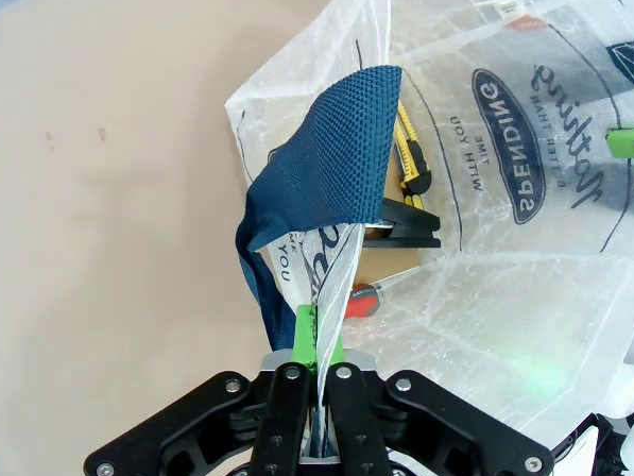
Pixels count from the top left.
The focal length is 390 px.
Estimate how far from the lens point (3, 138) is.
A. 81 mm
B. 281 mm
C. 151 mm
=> B. 281 mm
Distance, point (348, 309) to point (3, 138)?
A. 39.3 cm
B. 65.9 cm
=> A. 39.3 cm
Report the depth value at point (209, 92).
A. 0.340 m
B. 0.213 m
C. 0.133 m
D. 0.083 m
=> A. 0.340 m
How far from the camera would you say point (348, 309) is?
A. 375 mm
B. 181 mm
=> A. 375 mm
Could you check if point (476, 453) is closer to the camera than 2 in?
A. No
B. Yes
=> A. No
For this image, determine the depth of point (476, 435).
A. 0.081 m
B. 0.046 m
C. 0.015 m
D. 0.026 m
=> A. 0.081 m
